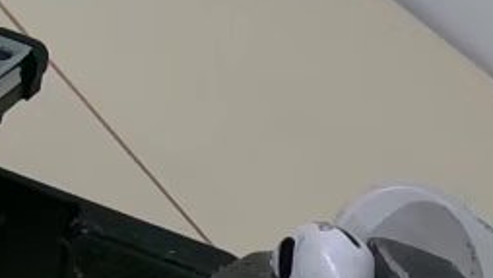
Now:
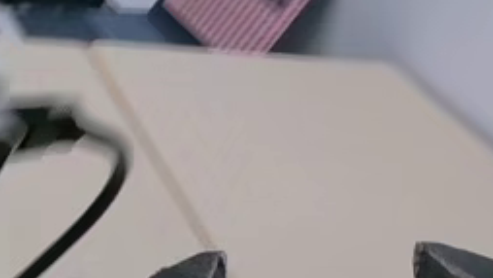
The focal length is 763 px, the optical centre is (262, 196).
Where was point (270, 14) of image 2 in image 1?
out of view
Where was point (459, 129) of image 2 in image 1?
out of view
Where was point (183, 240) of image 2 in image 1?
hidden
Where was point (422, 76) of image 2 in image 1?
out of view
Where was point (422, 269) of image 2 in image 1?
on the gripper
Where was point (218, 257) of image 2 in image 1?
on the gripper
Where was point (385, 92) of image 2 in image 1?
out of view
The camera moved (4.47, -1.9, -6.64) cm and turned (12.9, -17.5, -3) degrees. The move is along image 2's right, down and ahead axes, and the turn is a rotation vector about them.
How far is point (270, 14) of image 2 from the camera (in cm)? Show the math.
In image 1: out of view, so can't triangulate
Depth by eye: about 100.4 cm
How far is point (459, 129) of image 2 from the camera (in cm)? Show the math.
In image 1: out of view, so can't triangulate
Depth by eye: about 80.3 cm
